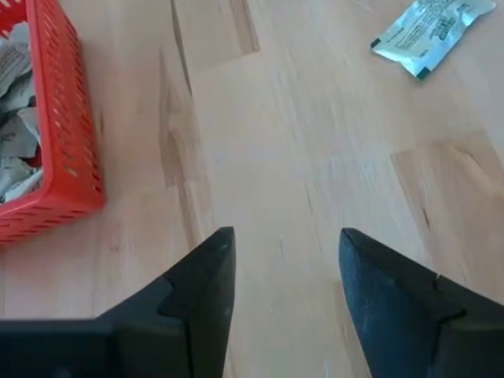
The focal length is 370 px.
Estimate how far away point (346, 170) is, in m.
0.173
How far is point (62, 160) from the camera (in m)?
0.153
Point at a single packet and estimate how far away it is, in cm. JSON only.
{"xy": [432, 24], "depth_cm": 17.9}
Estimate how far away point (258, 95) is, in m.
0.196
